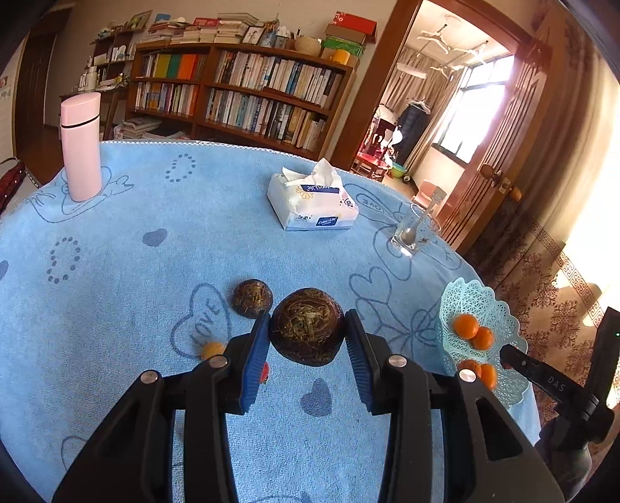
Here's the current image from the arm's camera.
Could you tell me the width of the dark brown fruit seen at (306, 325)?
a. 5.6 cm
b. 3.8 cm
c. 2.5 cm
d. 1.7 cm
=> b
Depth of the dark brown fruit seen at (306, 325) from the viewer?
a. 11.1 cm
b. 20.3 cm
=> a
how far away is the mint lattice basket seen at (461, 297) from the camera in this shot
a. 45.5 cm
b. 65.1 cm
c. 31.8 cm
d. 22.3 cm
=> c
